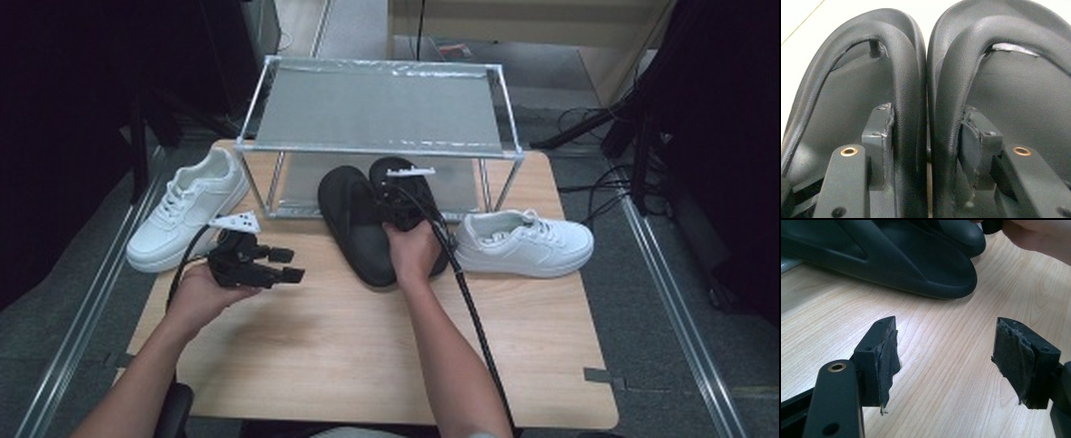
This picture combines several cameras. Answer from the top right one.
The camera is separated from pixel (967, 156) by 8.3 centimetres.
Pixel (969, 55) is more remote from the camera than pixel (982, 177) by 2.1 centimetres.
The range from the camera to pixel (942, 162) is 8.8 centimetres.
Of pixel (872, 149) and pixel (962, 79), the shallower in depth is pixel (872, 149).
